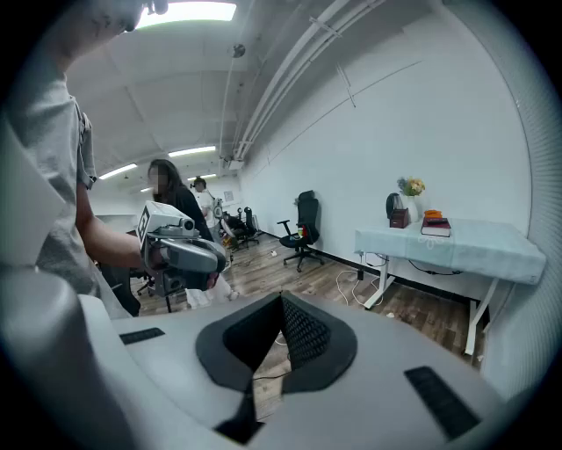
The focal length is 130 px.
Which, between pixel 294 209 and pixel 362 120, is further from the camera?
pixel 294 209

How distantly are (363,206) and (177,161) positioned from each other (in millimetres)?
5232

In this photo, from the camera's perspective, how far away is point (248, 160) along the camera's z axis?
174.76 inches

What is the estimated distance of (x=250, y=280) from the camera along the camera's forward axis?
6.200ft

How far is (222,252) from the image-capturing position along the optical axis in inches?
7.12

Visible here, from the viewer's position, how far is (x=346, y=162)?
1.446 metres

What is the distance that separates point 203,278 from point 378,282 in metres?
1.734

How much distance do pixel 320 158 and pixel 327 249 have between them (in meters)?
1.428

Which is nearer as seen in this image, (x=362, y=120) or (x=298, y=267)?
(x=362, y=120)

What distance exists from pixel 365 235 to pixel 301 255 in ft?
4.514

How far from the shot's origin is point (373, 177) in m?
1.204

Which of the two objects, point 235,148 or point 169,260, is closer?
point 169,260

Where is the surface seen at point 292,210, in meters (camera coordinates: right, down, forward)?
(0.224, -0.364, 2.765)

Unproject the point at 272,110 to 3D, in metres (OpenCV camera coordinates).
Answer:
(-0.168, -2.080, 1.899)

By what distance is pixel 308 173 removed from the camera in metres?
2.091

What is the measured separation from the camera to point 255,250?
10.593ft

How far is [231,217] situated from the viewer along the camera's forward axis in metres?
3.613

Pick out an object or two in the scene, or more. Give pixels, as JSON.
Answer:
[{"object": "table", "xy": [473, 249]}]
